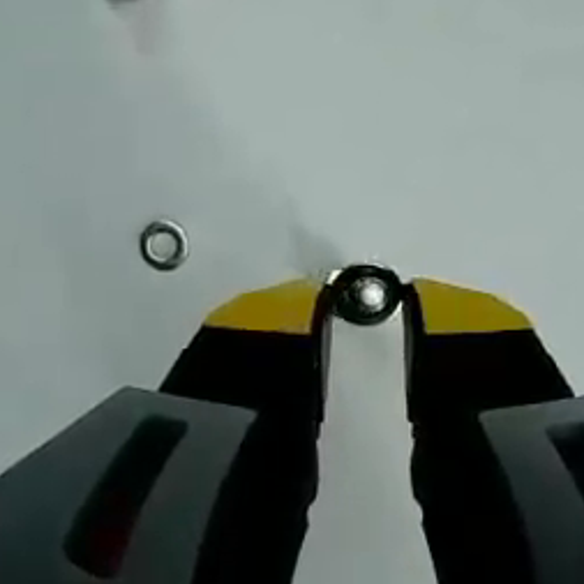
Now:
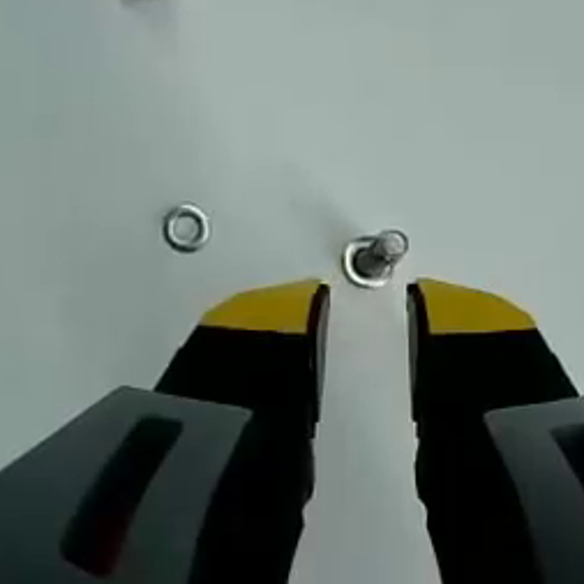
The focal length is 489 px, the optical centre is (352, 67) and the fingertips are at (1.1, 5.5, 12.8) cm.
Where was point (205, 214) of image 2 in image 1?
[184, 230]
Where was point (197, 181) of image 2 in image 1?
[177, 194]
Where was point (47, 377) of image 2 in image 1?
[26, 390]
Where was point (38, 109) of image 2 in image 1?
[19, 113]
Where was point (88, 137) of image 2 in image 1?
[69, 144]
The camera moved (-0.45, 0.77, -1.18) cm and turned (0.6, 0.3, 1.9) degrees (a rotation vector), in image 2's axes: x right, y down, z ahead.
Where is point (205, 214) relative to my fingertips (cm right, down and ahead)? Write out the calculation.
Match in image 1: (184, 230)
Lens distortion: too large to triangulate
Depth ≈ 18.2 cm
Right of the camera ≈ -5.8 cm
Down from the camera ≈ 5.8 cm
Offset = (right, down, depth) - fingertips = (-5.8, 5.8, 18.2) - (1.1, 5.5, 12.8) = (-6.9, 0.3, 5.4) cm
Between the fingers? no
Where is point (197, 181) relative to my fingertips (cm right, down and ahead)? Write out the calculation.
Match in image 1: (177, 194)
Lens distortion: too large to triangulate
Depth ≈ 18.9 cm
Right of the camera ≈ -6.3 cm
Down from the camera ≈ 4.6 cm
Offset = (right, down, depth) - fingertips = (-6.3, 4.6, 18.9) - (1.1, 5.5, 12.8) = (-7.4, -0.9, 6.1) cm
Between the fingers? no
